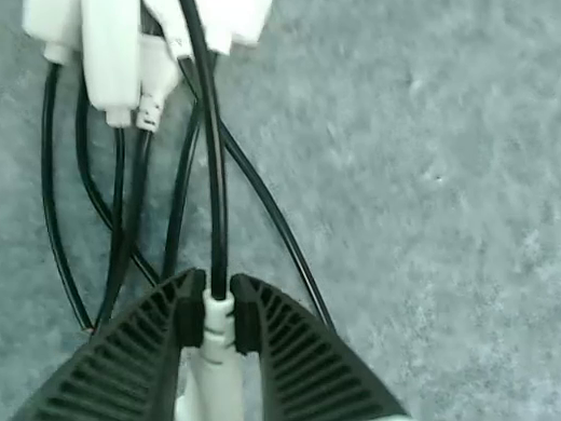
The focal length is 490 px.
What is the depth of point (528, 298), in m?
0.17
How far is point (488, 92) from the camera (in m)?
0.18
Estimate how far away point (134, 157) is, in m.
0.21
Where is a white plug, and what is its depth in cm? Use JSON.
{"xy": [159, 67], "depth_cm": 19.8}
